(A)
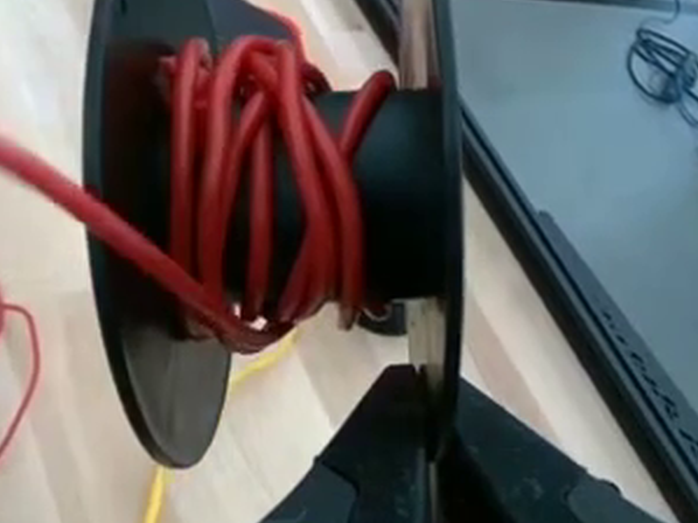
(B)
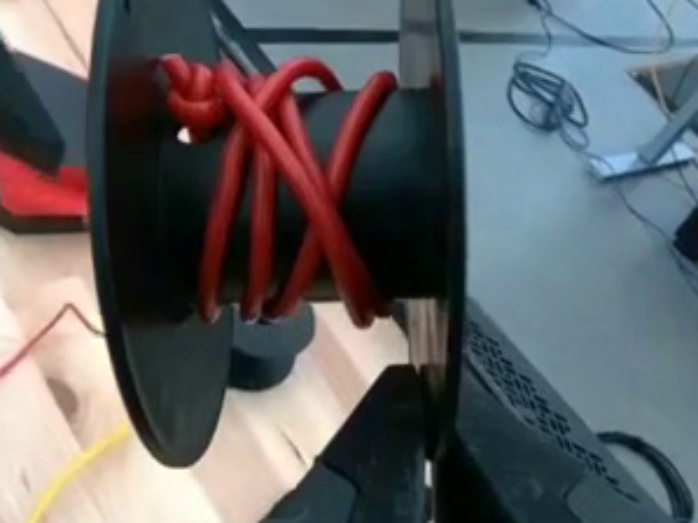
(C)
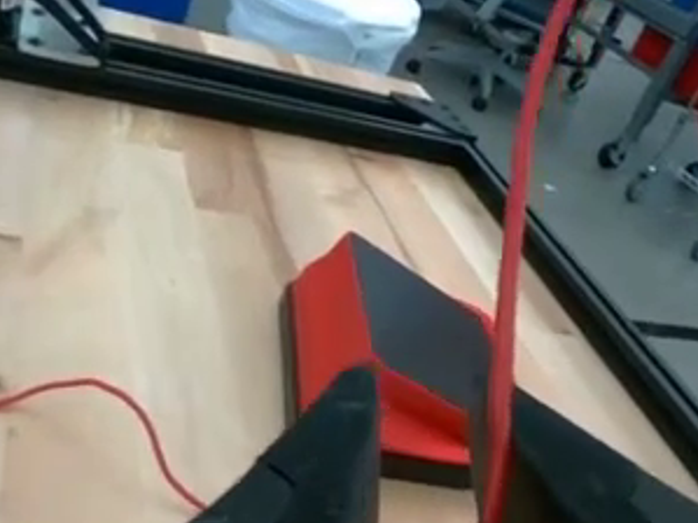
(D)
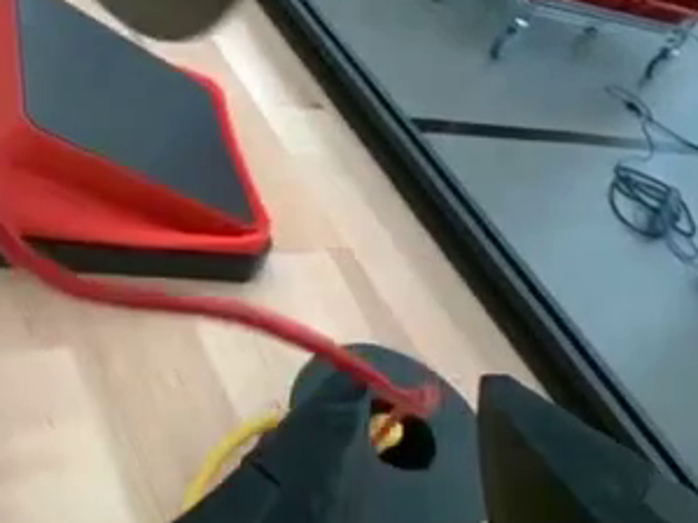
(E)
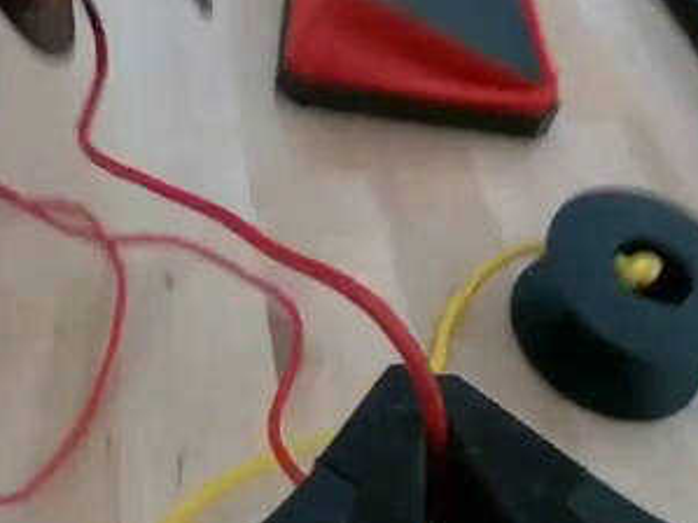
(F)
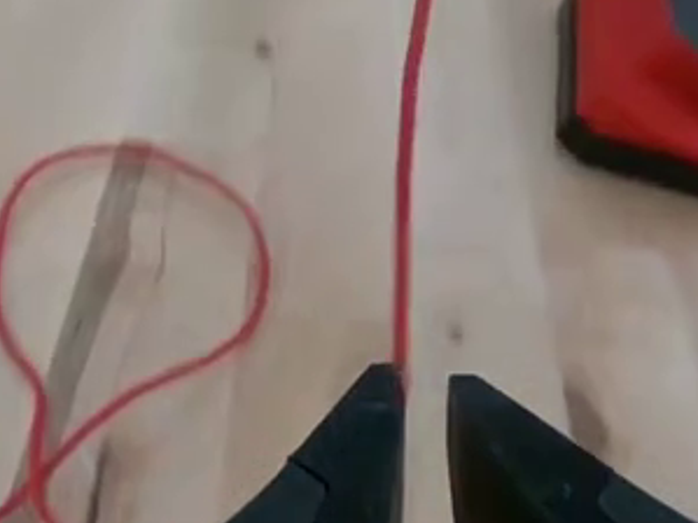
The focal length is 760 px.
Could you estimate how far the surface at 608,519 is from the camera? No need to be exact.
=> The distance between the lens and the surface at 608,519 is 0.06 metres.
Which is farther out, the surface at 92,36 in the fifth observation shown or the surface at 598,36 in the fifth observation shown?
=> Of the surface at 92,36 in the fifth observation shown and the surface at 598,36 in the fifth observation shown, the one with the larger depth is the surface at 598,36 in the fifth observation shown.
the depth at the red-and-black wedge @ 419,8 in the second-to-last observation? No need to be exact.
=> The red-and-black wedge @ 419,8 in the second-to-last observation lies at roughly 0.28 metres from the camera.
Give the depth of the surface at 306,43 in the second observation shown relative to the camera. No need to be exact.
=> Measured from the camera, the surface at 306,43 in the second observation shown is 2.30 metres away.
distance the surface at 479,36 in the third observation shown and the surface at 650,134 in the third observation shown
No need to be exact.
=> Between the surface at 479,36 in the third observation shown and the surface at 650,134 in the third observation shown, the distance is 0.97 metres.
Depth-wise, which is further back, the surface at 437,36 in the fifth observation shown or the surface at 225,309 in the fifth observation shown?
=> Of the surface at 437,36 in the fifth observation shown and the surface at 225,309 in the fifth observation shown, the camera is farther from the surface at 437,36 in the fifth observation shown.
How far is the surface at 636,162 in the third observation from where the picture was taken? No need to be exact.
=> The distance from the camera to the surface at 636,162 in the third observation is 3.46 metres.
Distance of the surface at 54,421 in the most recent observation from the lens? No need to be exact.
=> As far as I can tell, the surface at 54,421 in the most recent observation is 0.17 metres from the camera.
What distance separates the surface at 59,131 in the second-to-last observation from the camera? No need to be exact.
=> The camera is separated from the surface at 59,131 in the second-to-last observation by 0.27 metres.
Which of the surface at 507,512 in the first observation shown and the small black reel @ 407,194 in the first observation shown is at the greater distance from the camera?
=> Seen from the camera, of the surface at 507,512 in the first observation shown and the small black reel @ 407,194 in the first observation shown the further one is the small black reel @ 407,194 in the first observation shown.
